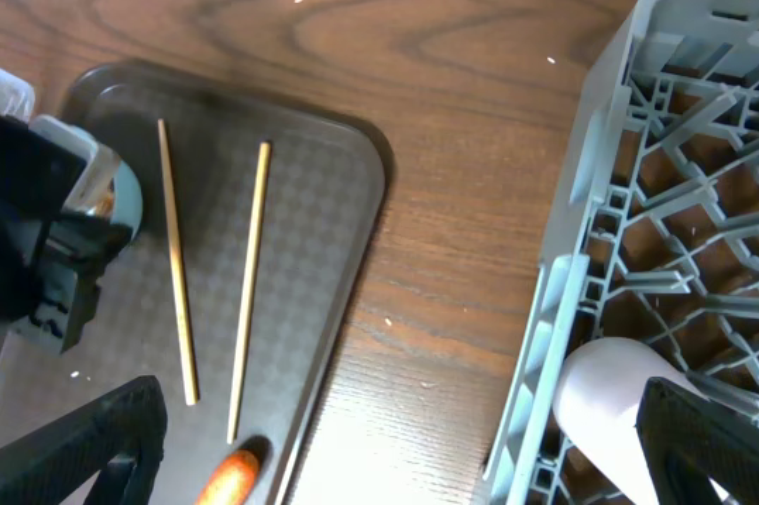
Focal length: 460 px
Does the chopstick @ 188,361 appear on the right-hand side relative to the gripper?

No.

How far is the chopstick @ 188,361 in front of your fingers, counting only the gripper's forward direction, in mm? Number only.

228

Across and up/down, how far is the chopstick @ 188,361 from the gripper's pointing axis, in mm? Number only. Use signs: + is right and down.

(-181, 168)

